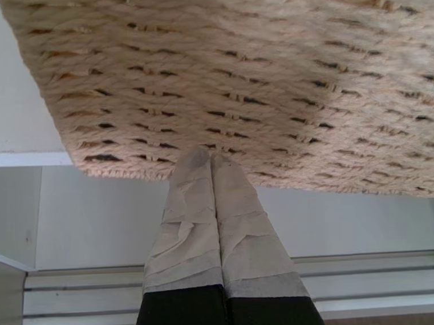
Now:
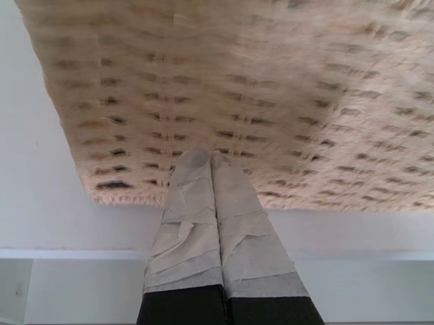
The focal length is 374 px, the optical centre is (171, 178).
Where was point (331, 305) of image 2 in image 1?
[329, 239]
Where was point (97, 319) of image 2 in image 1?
[106, 261]
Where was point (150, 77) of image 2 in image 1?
moved
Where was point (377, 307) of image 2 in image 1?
[372, 239]
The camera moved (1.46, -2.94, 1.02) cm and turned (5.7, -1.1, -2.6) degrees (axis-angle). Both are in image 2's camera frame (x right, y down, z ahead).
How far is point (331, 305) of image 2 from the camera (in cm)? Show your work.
In image 1: (329, 239)
Lens distortion: small
With the camera's turn undone = (329, 239) rotated by (-5.7, 1.1, 2.6) degrees = (337, 286)
Disparity in y = 286 − 305 = -19 px
Pixels from centre = 286 − 178 = 108 px
Depth = (focal length × move down − pixels from centre × move ahead) ÷ disparity = (374 × (-2.94) − 108 × 1.02) ÷ (-19) = (-1099.56 − 110.16) ÷ (-19) = -1209.72 ÷ (-19) = 63.7 cm
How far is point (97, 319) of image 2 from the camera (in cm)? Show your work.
In image 1: (106, 261)
Lens distortion: small
With the camera's turn undone = (106, 261) rotated by (-5.7, 1.1, 2.6) degrees = (107, 298)
Disparity in y = 298 − 319 = -21 px
Pixels from centre = 298 − 178 = 120 px
Depth = (focal length × move down − pixels from centre × move ahead) ÷ disparity = (374 × (-2.94) − 120 × 1.02) ÷ (-21) = (-1099.56 − 122.4) ÷ (-21) = -1221.96 ÷ (-21) = 58.2 cm
